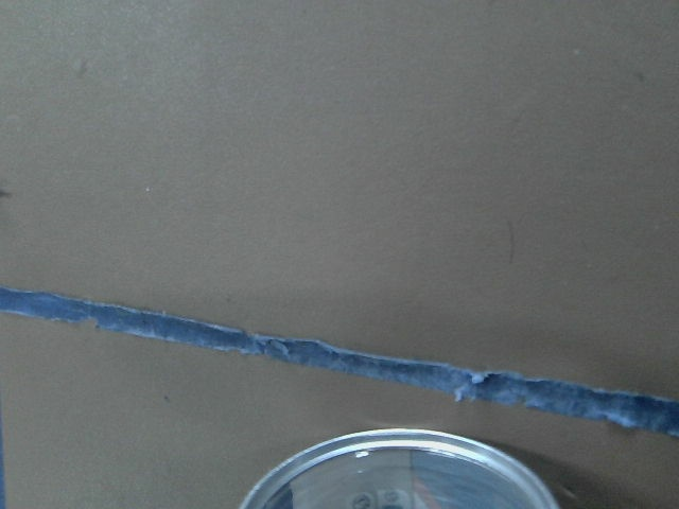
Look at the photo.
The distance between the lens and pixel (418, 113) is 13.4 cm.
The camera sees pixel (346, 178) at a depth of 14.1 cm.
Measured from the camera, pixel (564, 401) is 13.8 cm away.
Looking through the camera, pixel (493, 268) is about 13.6 cm away.
